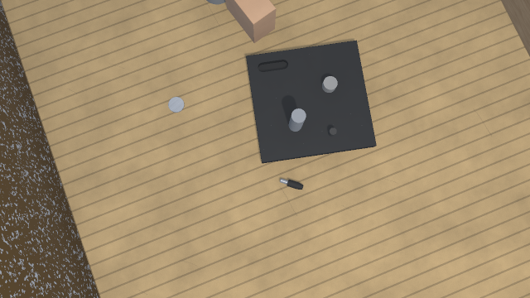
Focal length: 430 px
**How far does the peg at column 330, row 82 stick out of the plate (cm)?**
1.5 cm

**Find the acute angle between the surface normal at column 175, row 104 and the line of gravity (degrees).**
0°

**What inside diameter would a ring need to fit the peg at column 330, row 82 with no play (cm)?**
1.9 cm

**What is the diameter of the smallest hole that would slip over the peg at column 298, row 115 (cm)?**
1.8 cm

